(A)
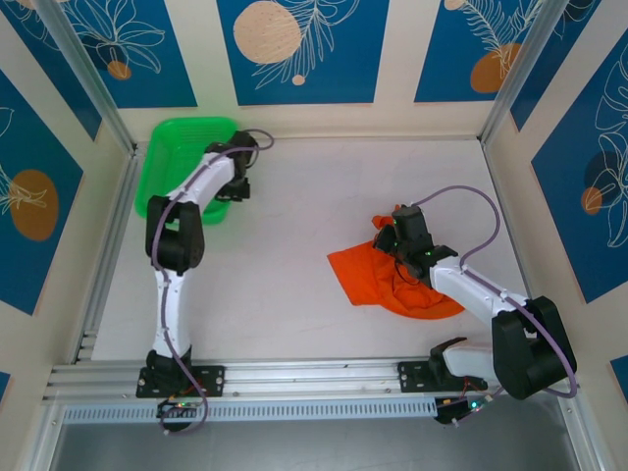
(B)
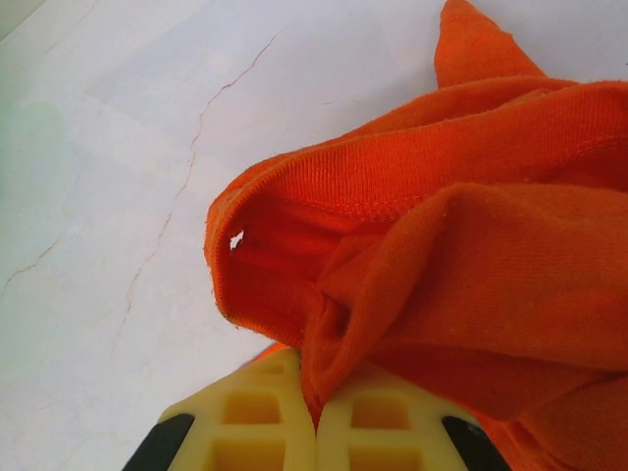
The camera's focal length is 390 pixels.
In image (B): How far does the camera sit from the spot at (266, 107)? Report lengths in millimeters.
235 millimeters
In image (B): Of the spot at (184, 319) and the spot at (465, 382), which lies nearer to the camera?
the spot at (465, 382)
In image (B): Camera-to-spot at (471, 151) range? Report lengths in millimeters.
95 millimeters
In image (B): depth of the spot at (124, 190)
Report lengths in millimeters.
282 millimeters
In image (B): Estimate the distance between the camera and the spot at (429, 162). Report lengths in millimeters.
93 millimeters
